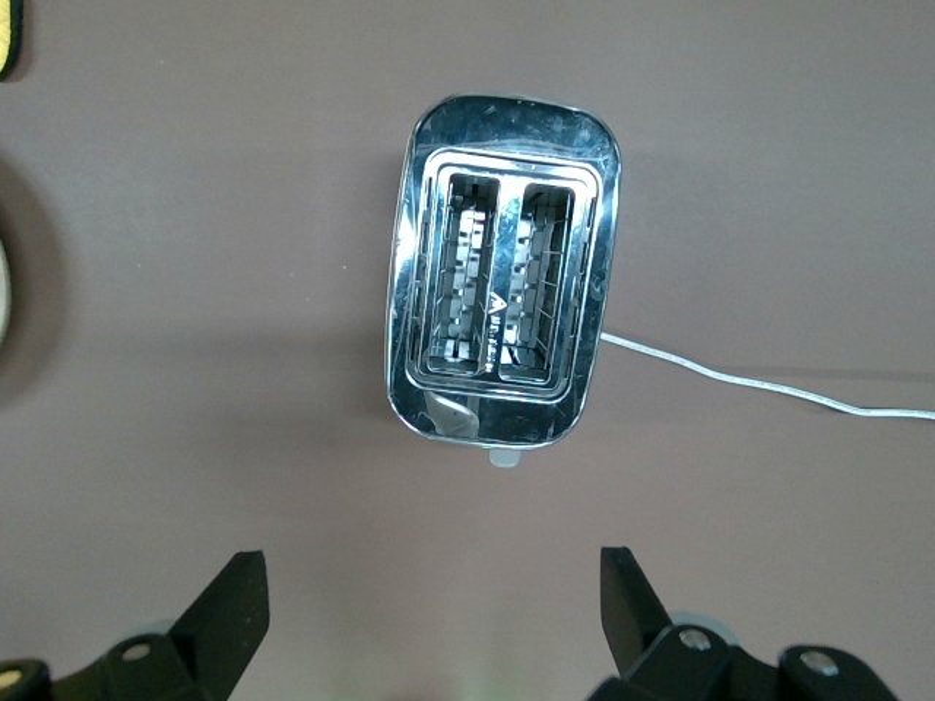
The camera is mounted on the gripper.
Question: How far back from the lens is the toaster at pixel 504,269?
(1) 195mm
(2) 400mm
Answer: 2

Question: What vertical jog, in the gripper frame, puts the fingertips in line with the toaster at pixel 504,269?
(1) up: 90mm
(2) down: 90mm
Answer: 1

Question: what's the side-to-side gap from the fingers to the toaster at pixel 504,269
(1) left: 37mm
(2) right: 37mm
Answer: 2

